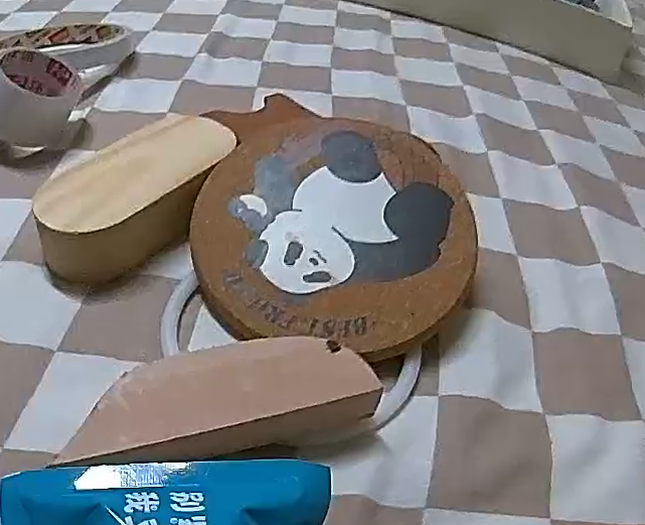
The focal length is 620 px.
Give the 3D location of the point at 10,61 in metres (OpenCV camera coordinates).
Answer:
(-0.134, -0.098, 0.249)

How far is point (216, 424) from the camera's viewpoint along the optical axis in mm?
147

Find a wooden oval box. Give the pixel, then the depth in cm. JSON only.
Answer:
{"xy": [129, 211], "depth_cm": 19.7}

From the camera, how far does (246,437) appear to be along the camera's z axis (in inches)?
5.91

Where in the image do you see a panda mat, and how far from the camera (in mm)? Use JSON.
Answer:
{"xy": [336, 227], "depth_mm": 206}

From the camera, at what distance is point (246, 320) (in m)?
0.188

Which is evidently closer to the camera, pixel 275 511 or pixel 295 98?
pixel 275 511

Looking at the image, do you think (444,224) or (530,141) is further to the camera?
(530,141)

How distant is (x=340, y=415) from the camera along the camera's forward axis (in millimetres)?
160

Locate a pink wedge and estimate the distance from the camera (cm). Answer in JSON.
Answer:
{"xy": [235, 402], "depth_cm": 15.2}

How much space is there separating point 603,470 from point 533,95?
0.859 ft

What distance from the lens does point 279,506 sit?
105 millimetres

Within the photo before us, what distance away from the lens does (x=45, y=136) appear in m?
0.256

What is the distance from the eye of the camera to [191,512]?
98 mm

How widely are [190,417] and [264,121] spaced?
0.164m

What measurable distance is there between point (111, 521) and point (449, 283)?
133 millimetres

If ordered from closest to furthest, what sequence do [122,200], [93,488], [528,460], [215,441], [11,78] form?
[93,488] → [215,441] → [528,460] → [122,200] → [11,78]

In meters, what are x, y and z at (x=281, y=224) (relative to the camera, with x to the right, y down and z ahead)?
(-0.013, -0.013, 0.206)

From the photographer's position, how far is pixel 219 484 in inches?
4.09

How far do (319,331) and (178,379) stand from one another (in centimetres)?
4.9
